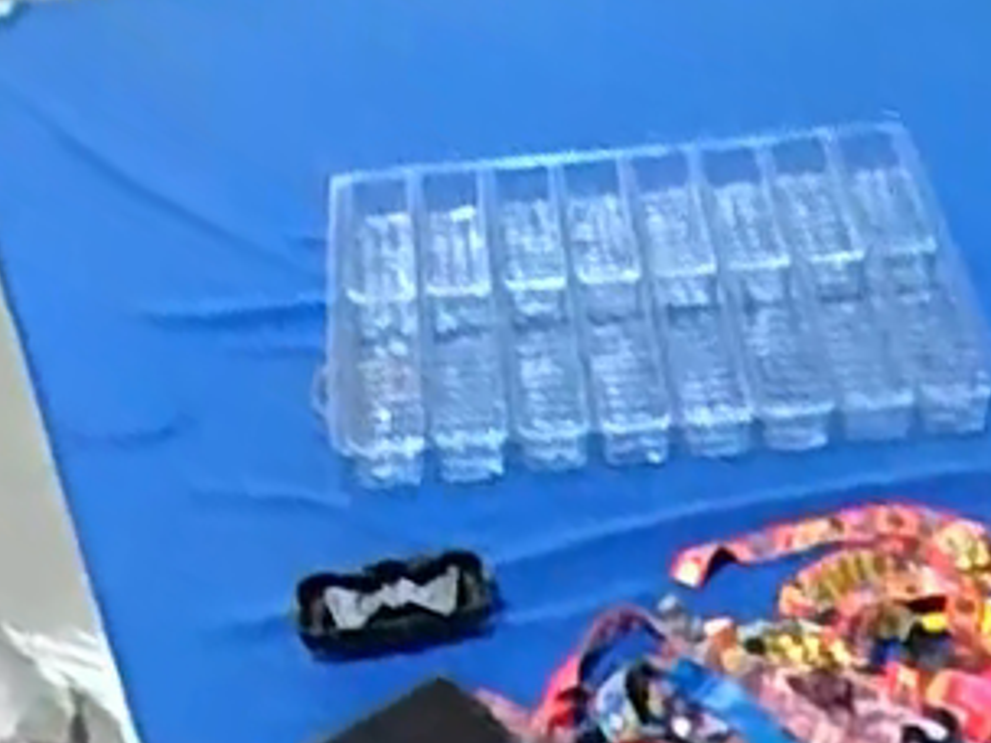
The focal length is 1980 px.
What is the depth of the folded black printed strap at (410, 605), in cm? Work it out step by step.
Endpoints: (295, 623), (499, 592)
True span ≈ 11.7 cm
Span in the image = √((499 - 295)² + (623 - 592)²) = 206 px
Distance from the camera = focal length × true span / span in the image = 1980 × 11.7 / 206 = 112.5 cm
